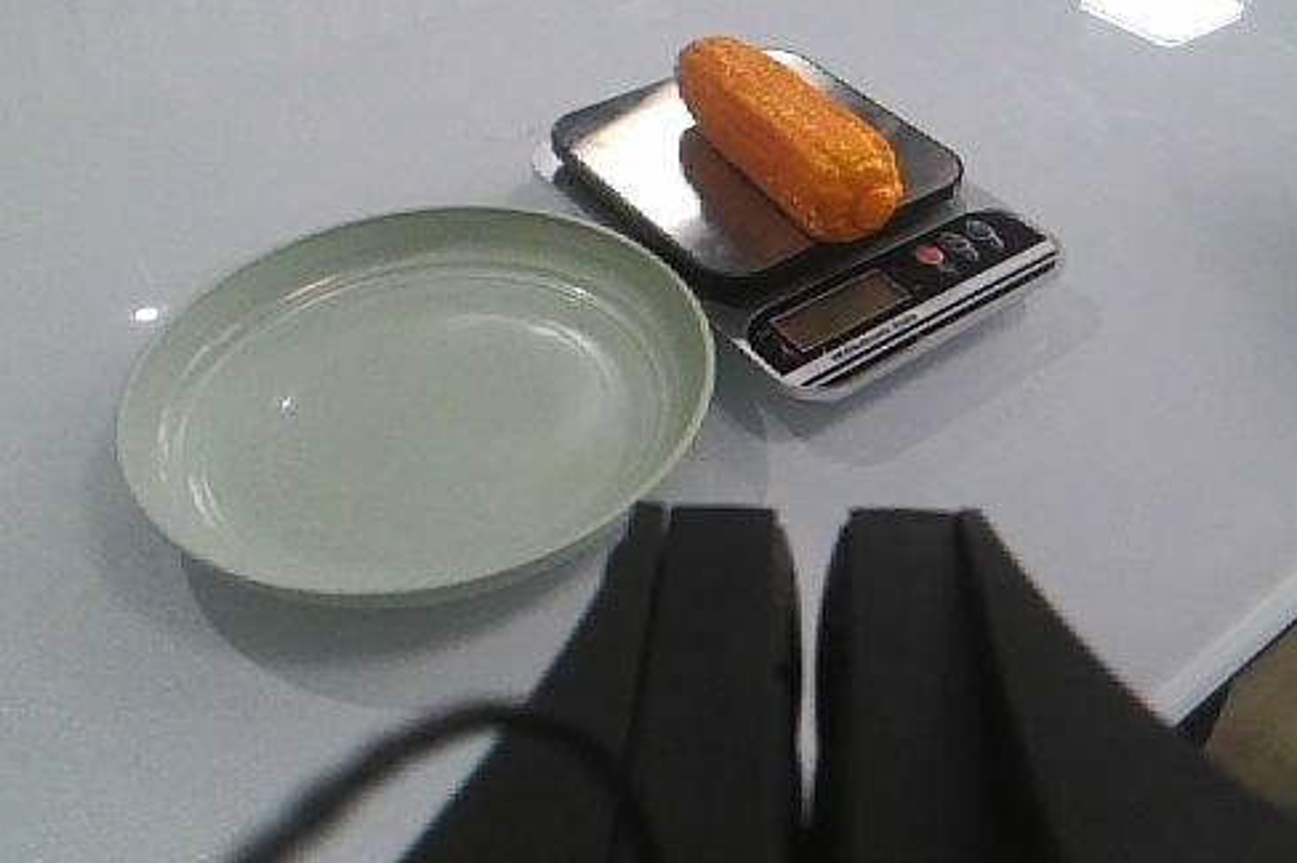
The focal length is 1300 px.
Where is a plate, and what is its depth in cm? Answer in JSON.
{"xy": [416, 406], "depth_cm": 47.2}
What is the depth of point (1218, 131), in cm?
65.8
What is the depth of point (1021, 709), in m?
0.081
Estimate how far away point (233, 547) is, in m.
0.411
